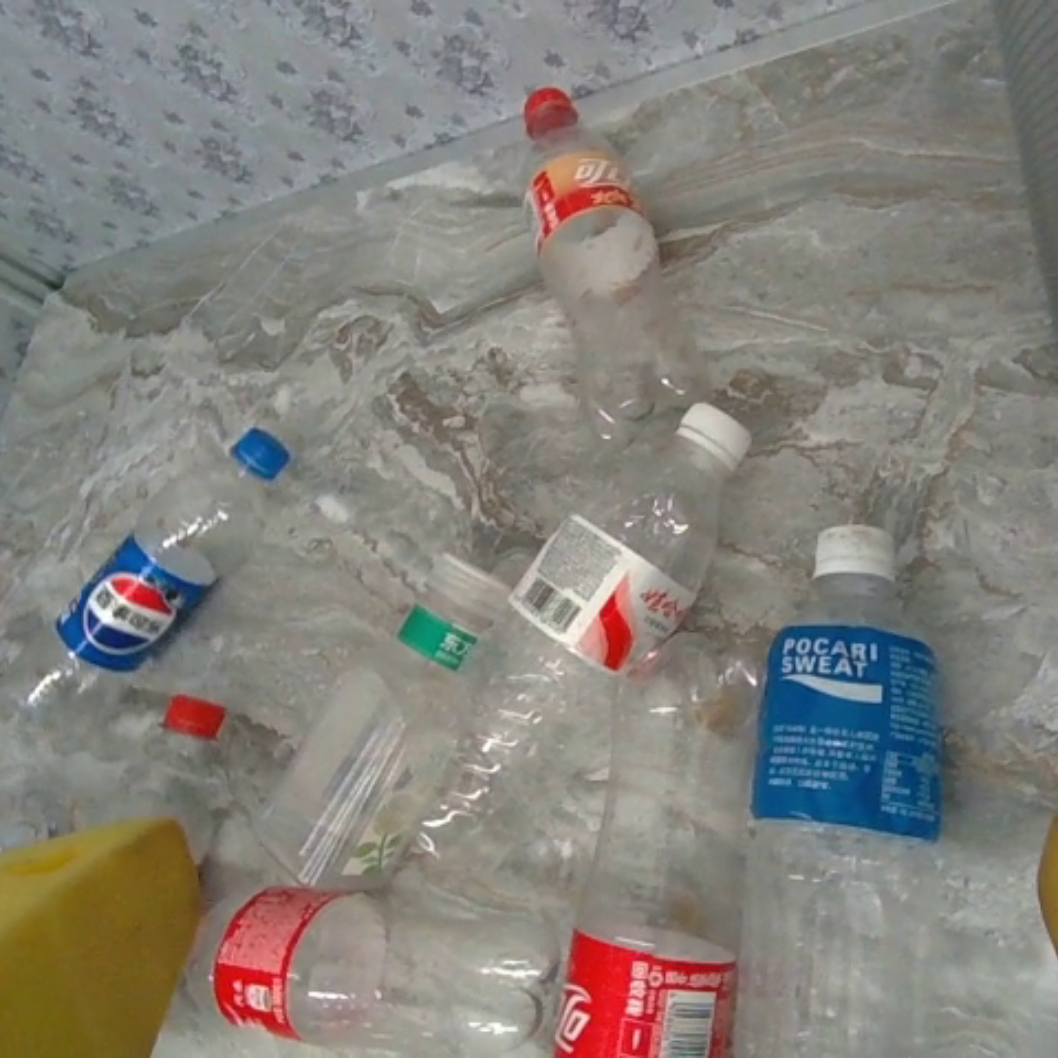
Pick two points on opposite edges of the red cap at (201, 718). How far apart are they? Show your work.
True size ~ 3.3 cm
Endpoints: (167, 710), (221, 723)
Apparent size = sqrt((221 - 167)**2 + (723 - 710)**2) = 56 px
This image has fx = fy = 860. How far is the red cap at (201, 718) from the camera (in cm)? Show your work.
Depth = focal length * true size / apparent size = 860 * 3.3 / 56 = 50.7 cm
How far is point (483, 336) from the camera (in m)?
0.52
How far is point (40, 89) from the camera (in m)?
0.62
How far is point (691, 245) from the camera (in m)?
0.47
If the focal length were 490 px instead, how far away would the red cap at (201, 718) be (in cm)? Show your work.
Depth = focal length * true size / apparent size = 490 * 3.3 / 56 = 28.9 cm
